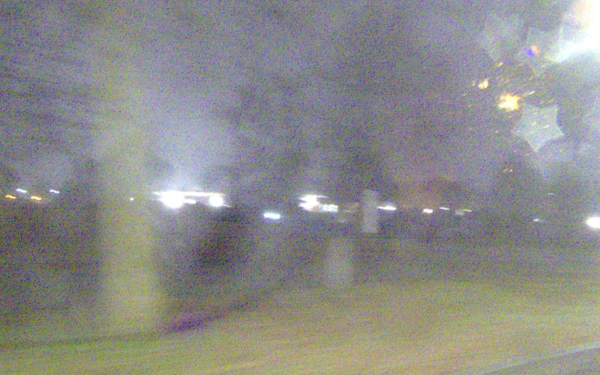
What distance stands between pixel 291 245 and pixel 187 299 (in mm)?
9135

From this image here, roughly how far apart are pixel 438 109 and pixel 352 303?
9951 mm

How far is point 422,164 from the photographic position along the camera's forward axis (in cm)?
1809

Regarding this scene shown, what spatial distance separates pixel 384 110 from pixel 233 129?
1801cm

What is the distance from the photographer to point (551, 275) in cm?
1292

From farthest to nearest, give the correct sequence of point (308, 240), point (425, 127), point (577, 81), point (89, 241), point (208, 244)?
point (308, 240)
point (425, 127)
point (208, 244)
point (89, 241)
point (577, 81)

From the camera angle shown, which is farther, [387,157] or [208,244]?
[387,157]

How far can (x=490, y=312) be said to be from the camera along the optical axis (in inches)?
317

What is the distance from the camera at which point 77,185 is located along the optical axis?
71580 mm

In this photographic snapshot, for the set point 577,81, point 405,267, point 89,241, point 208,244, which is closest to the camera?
point 577,81

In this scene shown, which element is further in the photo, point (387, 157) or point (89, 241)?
point (387, 157)

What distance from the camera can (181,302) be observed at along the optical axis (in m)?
7.62

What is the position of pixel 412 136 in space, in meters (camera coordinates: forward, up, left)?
(18.22, 1.63, -3.73)

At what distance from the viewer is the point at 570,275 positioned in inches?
511

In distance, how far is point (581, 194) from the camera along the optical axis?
65899 mm

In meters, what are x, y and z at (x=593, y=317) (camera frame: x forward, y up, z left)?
(7.89, -1.81, -4.22)

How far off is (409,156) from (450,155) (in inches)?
49.6

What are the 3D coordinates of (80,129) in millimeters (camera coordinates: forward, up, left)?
(12469, 1356, 5276)

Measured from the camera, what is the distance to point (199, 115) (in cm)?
815

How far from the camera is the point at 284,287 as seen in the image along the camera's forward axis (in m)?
9.39

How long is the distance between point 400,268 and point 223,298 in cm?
617

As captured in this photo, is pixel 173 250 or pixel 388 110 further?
pixel 388 110

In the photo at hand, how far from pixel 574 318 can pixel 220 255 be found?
812 cm
